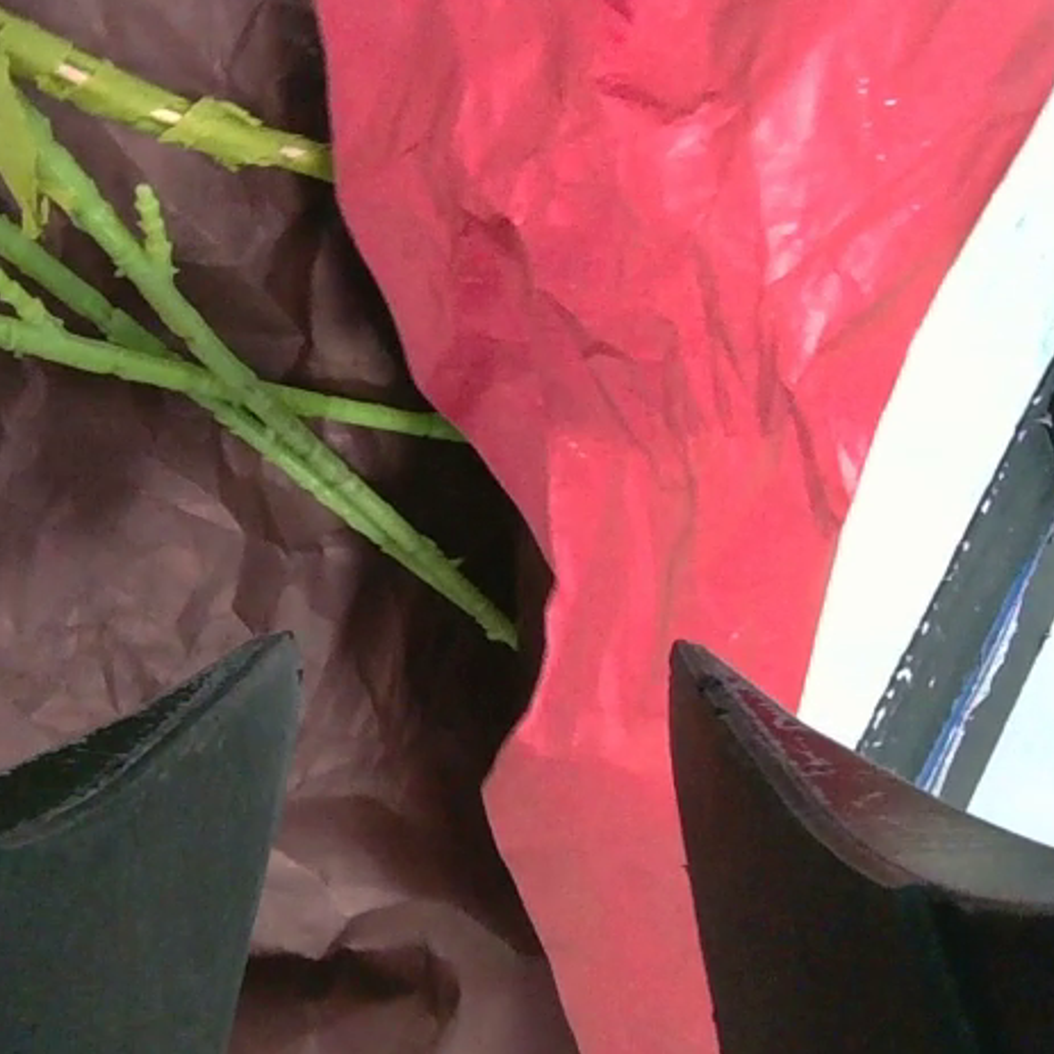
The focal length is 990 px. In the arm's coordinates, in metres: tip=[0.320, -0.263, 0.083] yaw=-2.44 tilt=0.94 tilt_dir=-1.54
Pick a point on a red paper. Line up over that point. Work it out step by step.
Red paper: pixel (668, 180)
Spot straight below the gripper: (275, 577)
Gap right in the image ≈ 0.095 m
Gap up in the image ≈ 0.085 m
Image right, in the arm's axes = (cos(yaw), sin(yaw)) = (cos(-2.44), sin(-2.44)) = (-0.764, -0.645)
Image up, in the arm's axes = (-sin(yaw), cos(yaw)) = (0.645, -0.764)
Move = gap right × image right + gap up × image up = 0.095 × (-0.764, -0.645) + 0.085 × (0.645, -0.764) = (-0.018, -0.126) m
Target = tip + move = (0.320, -0.263) + (-0.018, -0.126) = (0.302, -0.389) m
Length of the move = √((-0.018)² + (-0.126)²) = 0.127 m
Lined up before the move (within 0.02 m)? 0.127 ≥ 0.02, so no
